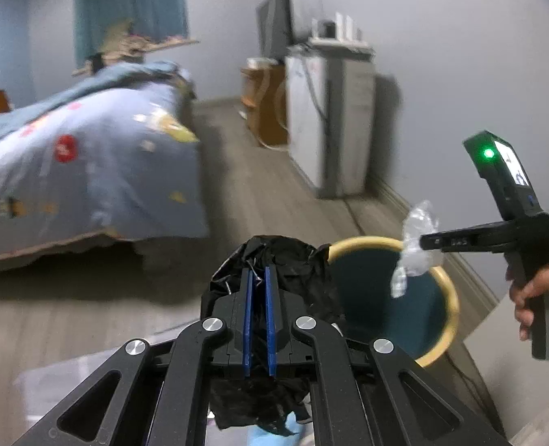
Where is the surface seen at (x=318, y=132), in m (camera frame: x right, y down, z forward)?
(0.165, -0.334, 0.874)

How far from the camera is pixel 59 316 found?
1.785ft

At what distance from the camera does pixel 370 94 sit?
802mm

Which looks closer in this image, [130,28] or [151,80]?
[151,80]

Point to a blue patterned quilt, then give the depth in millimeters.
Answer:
(69, 156), 450 millimeters

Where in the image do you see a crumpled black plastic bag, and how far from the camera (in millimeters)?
[284, 257], 142 millimeters

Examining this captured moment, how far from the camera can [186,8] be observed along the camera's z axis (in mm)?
1960

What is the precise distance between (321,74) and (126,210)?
0.730 metres

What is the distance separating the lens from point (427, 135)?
2.226 ft

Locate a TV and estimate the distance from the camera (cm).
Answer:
(274, 22), 106.4 cm

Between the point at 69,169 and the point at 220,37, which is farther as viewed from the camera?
the point at 220,37

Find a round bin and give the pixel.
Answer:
(450,298)

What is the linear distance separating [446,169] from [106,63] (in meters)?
3.336

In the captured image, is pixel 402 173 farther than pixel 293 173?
No

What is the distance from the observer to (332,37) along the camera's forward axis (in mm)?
714

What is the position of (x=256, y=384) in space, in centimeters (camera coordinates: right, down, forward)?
(-0.8, 8.0, 10.6)

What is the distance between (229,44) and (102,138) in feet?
8.863

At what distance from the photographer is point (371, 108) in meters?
0.841

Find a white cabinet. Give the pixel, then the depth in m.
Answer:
[325, 124], 0.839 m

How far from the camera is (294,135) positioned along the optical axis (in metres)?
1.148

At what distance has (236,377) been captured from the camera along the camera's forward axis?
6.7cm

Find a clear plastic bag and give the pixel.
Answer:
[414, 230]

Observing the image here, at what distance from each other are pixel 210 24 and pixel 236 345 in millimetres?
3216
